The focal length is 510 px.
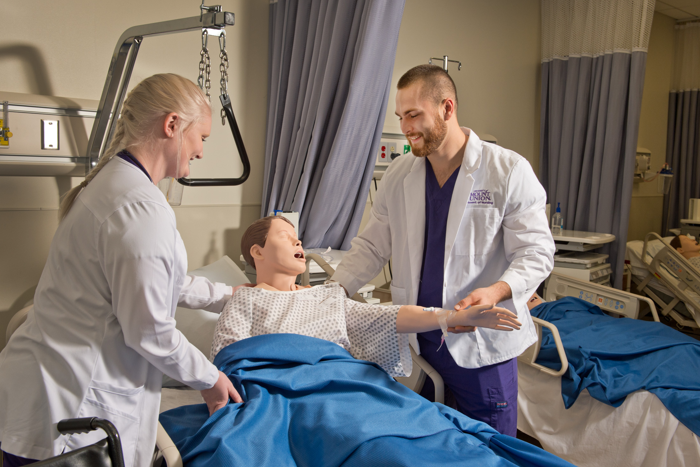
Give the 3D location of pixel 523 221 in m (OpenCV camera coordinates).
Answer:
(0.59, -0.04, 1.74)

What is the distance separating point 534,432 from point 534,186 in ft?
4.32

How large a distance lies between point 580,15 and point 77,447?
15.1ft

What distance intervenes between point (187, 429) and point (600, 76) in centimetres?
399

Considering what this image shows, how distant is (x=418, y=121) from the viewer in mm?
1807

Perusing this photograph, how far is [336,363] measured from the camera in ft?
5.32

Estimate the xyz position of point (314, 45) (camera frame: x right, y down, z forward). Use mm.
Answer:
(-182, -966, 2638)

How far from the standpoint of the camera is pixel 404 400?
4.83 ft

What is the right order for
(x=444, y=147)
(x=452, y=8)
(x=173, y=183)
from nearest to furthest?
(x=444, y=147) < (x=173, y=183) < (x=452, y=8)

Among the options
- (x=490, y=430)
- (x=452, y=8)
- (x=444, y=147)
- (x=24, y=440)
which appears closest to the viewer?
(x=24, y=440)

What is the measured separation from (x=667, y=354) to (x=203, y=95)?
7.77ft

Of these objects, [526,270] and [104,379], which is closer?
[104,379]

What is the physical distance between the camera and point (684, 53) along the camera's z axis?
575 centimetres

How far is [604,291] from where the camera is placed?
10.3ft

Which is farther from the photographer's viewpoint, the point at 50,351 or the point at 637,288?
the point at 637,288

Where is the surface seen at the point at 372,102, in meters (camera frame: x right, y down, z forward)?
(0.11, -0.64, 2.52)

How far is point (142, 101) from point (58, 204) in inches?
50.0

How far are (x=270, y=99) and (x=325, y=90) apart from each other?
1.40 feet

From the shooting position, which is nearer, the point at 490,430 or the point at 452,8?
the point at 490,430

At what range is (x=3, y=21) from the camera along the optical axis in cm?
203

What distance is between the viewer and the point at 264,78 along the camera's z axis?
2.92 m

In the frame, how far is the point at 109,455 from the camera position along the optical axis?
3.35 ft

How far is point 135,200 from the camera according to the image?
110cm
